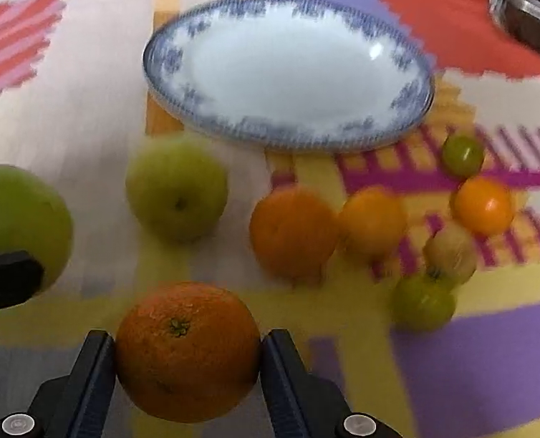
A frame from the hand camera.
What's the z-distance of the patterned mat at (504, 376) from the camera in cm? Answer: 18.0
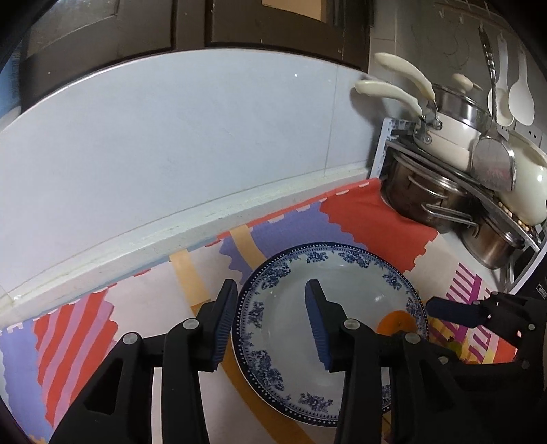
What's the z-distance of the orange at (396, 321) from the camera in cm? Answer: 16.9
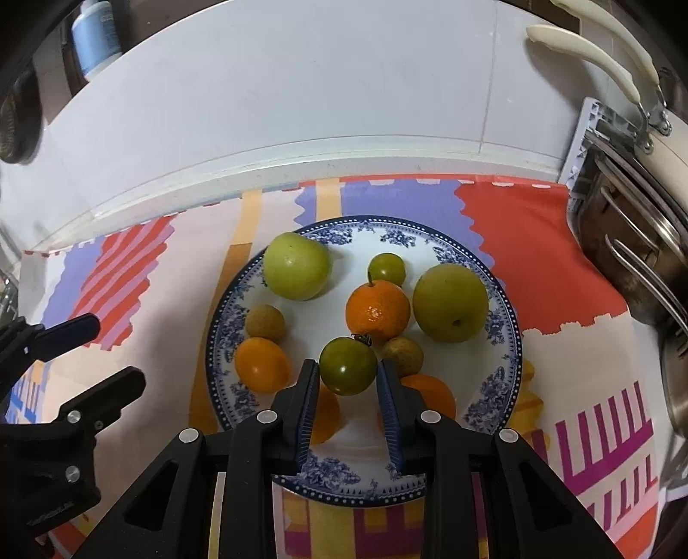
What's the z-distance of the blue-patterned white plate at (499, 344) from the camera in cm? Answer: 15.6
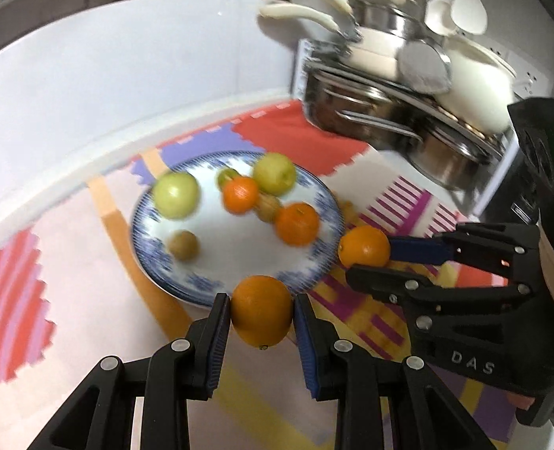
What's the z-distance of the point at (79, 134) from the camera in cm? Answer: 22.2
